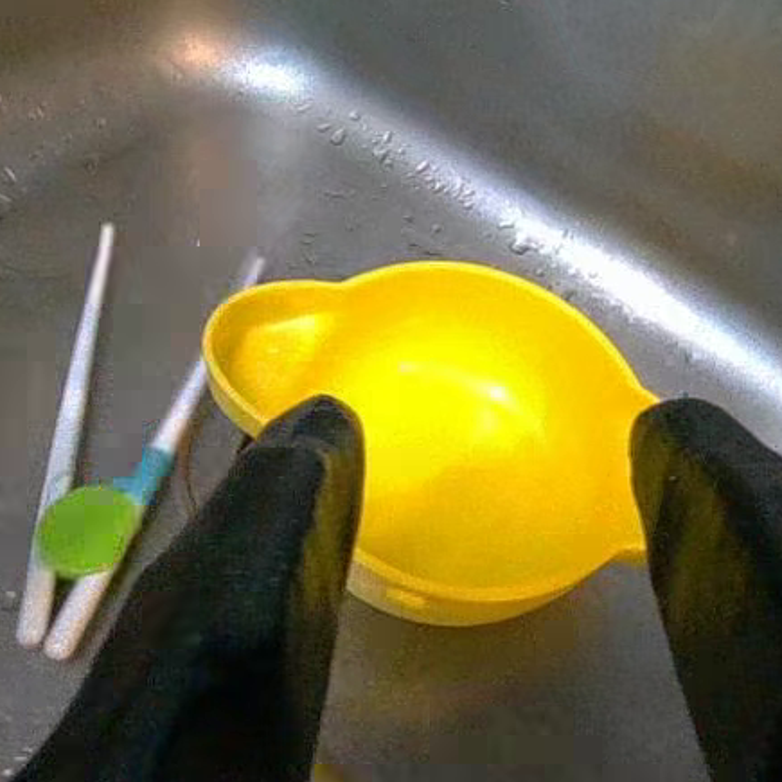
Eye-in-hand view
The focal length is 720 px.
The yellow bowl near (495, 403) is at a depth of 23.2 cm.
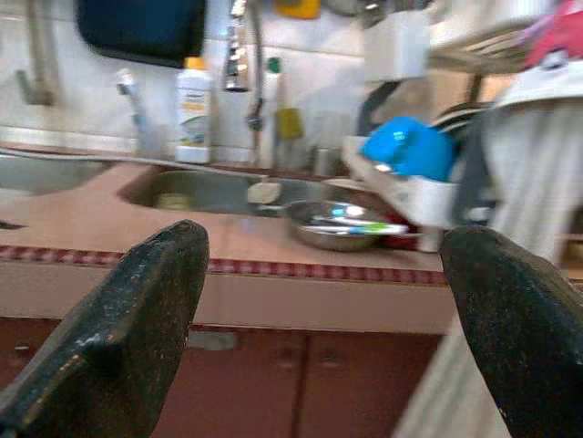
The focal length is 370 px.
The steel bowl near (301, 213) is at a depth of 51.1 cm.
